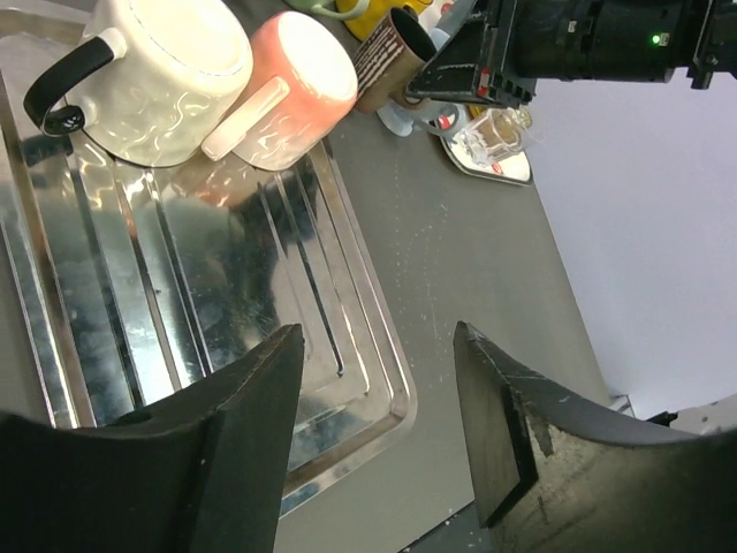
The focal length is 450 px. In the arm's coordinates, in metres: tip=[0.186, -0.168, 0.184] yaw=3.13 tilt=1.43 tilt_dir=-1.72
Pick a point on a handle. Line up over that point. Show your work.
Handle: pixel (232, 131)
Going straight down, the gripper lands at: (175, 416)
Error right in the picture ≈ -0.022 m, ignoring height (the point only appears right of the landing spot because of the viewpoint)
Error up in the picture ≈ 0.174 m
Picture right, in the arm's axes = (cos(yaw), sin(yaw)) = (cos(3.13), sin(3.13)) = (-1.000, 0.012)
Picture up, in the arm's axes = (-sin(yaw), cos(yaw)) = (-0.012, -1.000)
Move = error right · picture right + error up · picture up = -0.022 · (-1.000, 0.012) + 0.174 · (-0.012, -1.000) = (0.020, -0.174) m
New position = tip + move = (0.186, -0.168) + (0.020, -0.174) = (0.206, -0.342) m
Distance to move = √(0.020² + (-0.174)²) = 0.175 m
Lined up to begin with (within 0.02 m)? 0.175 ≥ 0.02, so no
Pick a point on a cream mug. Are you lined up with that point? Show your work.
Cream mug: pixel (157, 69)
Going straight down, the gripper lands at: (175, 416)
Error right in the picture ≈ -0.079 m
Error up in the picture ≈ 0.150 m
Picture right, in the arm's axes = (cos(yaw), sin(yaw)) = (cos(3.13), sin(3.13)) = (-1.000, 0.012)
Picture up, in the arm's axes = (-sin(yaw), cos(yaw)) = (-0.012, -1.000)
Move = error right · picture right + error up · picture up = -0.079 · (-1.000, 0.012) + 0.150 · (-0.012, -1.000) = (0.077, -0.151) m
New position = tip + move = (0.186, -0.168) + (0.077, -0.151) = (0.263, -0.319) m
Distance to move = √(0.077² + (-0.151)²) = 0.169 m
Lined up (within 0.02 m)? 0.169 ≥ 0.02, so no
